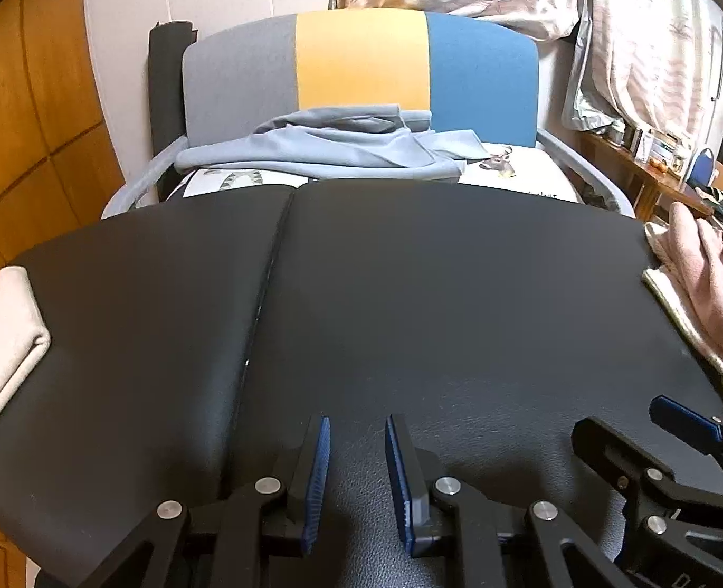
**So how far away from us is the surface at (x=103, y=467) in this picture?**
About 17.6 centimeters

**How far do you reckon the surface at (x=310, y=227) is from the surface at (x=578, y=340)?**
About 32.8 centimeters

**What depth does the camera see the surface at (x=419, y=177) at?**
About 68.7 centimeters

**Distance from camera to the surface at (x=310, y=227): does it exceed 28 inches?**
Nope

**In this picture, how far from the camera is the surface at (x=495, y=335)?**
About 27.2 centimeters

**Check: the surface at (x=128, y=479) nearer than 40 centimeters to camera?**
Yep

